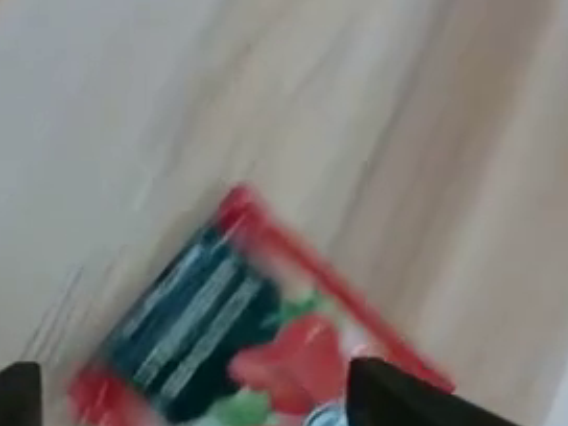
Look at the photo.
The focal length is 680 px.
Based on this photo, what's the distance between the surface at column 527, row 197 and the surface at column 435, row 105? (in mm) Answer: 37 millimetres
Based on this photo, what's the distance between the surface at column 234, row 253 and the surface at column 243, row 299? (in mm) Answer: 11 millimetres
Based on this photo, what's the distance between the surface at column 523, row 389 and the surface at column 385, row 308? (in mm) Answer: 47 millimetres
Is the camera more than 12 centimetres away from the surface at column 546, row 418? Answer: Yes
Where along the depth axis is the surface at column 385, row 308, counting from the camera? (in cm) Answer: 17.9 centimetres
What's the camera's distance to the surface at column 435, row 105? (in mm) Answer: 197 millimetres
